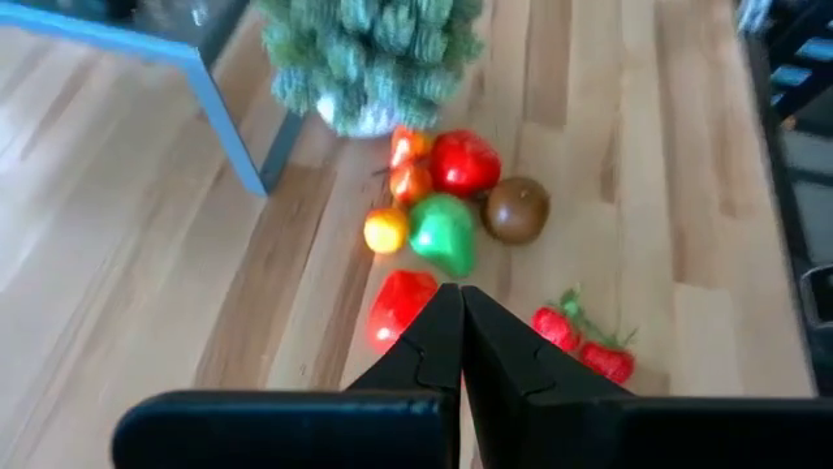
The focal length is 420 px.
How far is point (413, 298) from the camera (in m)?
0.264
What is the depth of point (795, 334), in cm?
30.2
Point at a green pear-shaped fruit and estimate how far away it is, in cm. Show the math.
Pixel: (440, 240)
Endpoints: (441, 193), (441, 269)
Span in pixels = 269 - 193 = 76 px
Real span ≈ 5.3 cm
Distance = focal length · real span / span in pixels = 420 · 5.3 / 76 = 29.3 cm
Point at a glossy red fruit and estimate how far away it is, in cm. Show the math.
Pixel: (464, 167)
Endpoints: (430, 164), (500, 164)
Span in pixels = 500 - 430 = 70 px
Real span ≈ 5.3 cm
Distance = focal length · real span / span in pixels = 420 · 5.3 / 70 = 31.8 cm
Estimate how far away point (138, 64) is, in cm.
35.4
